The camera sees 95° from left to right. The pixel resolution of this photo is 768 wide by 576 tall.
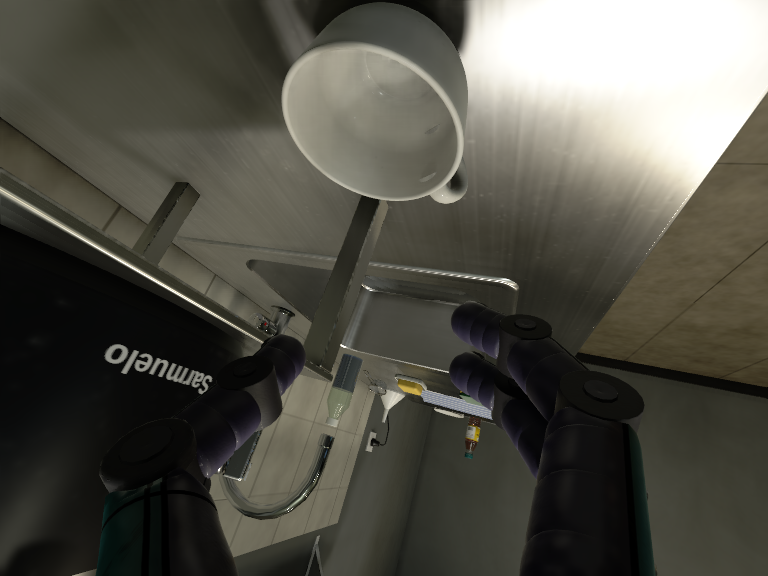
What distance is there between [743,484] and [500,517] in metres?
1.586

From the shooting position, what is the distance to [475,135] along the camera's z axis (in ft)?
0.730

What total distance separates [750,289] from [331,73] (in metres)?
2.267

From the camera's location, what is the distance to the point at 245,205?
39.0 centimetres

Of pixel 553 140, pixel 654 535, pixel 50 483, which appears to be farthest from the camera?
pixel 654 535

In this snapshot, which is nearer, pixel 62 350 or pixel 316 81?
pixel 62 350

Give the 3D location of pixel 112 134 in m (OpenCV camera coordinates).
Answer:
(-0.261, -0.148, 0.339)

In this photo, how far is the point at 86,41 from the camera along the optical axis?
0.802 feet

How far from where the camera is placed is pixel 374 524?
1898 millimetres

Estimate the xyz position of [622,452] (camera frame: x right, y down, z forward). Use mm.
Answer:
(31, 21, 45)

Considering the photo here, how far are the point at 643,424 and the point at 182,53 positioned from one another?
3349 millimetres

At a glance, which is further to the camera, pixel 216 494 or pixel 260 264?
pixel 216 494

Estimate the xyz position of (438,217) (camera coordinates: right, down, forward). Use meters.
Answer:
(0.048, -0.062, 0.310)

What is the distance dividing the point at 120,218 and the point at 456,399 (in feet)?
3.347

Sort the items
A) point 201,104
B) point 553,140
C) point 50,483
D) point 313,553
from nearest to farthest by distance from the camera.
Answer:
point 50,483, point 553,140, point 201,104, point 313,553

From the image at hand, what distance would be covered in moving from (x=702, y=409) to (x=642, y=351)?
0.599m

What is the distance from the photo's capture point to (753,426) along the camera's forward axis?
2444 mm

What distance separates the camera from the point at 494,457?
2.757 m

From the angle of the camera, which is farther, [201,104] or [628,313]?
[628,313]

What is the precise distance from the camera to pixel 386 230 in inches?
13.90

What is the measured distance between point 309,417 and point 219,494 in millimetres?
343

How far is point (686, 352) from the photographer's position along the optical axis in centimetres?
238.8

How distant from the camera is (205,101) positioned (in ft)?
0.865
